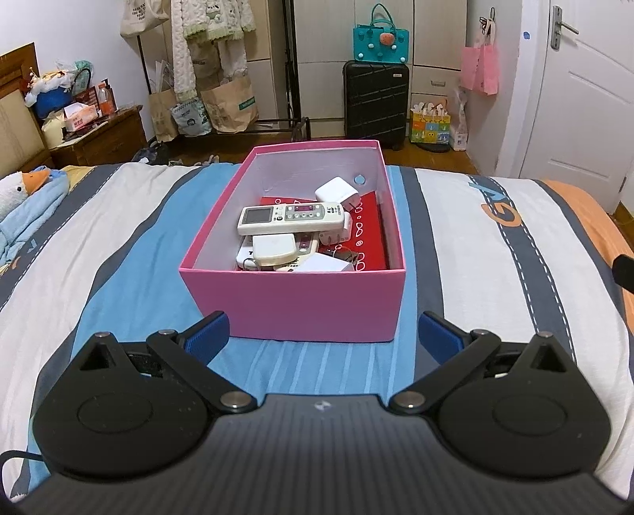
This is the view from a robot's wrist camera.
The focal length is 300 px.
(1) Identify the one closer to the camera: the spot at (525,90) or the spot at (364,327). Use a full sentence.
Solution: Looking at the spot at (525,90) and the spot at (364,327), the camera sits closer to the spot at (364,327).
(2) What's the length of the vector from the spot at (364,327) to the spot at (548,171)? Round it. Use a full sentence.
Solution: distance from the spot at (364,327) to the spot at (548,171) is roughly 152 centimetres
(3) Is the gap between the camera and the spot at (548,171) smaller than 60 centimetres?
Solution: no
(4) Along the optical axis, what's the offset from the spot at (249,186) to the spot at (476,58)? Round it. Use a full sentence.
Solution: The distance from the camera to the spot at (476,58) exceeds that to the spot at (249,186) by 71 centimetres.
